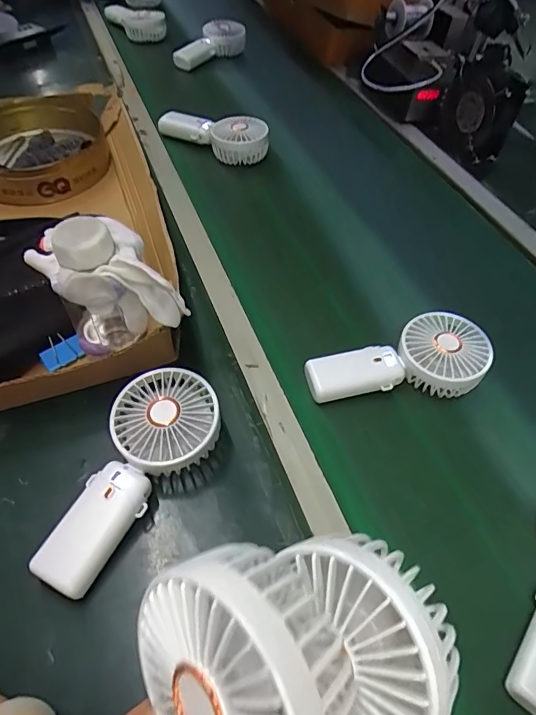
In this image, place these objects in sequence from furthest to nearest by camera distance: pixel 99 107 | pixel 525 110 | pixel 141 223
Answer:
pixel 525 110
pixel 99 107
pixel 141 223

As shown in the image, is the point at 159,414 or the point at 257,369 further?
the point at 257,369

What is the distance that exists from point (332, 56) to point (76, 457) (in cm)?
94.1

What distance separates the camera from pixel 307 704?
0.15 meters

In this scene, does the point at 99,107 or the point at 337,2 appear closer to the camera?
the point at 99,107

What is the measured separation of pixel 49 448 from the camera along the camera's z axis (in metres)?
0.41

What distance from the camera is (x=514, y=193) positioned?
101.9 cm

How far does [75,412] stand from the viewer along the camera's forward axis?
16.95 inches

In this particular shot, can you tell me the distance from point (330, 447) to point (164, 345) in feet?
0.62

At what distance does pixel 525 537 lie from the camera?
16.16 inches

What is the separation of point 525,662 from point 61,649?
319 mm

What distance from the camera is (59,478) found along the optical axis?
0.39 m

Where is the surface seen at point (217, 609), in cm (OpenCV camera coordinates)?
(-1.7, 8.6, 15.9)

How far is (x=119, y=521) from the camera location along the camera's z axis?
347 mm

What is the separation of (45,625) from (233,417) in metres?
0.21

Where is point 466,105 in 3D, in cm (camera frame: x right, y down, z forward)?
(32.9, -41.8, 77.2)

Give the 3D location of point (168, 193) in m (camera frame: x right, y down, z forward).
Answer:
(-0.142, -0.233, 0.664)

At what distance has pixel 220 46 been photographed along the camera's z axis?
93.9cm

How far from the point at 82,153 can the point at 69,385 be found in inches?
13.49

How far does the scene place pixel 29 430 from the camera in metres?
0.42

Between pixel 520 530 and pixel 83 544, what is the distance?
367 mm

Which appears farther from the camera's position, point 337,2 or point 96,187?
point 337,2

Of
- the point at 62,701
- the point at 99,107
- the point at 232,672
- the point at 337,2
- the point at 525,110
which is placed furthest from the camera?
the point at 337,2
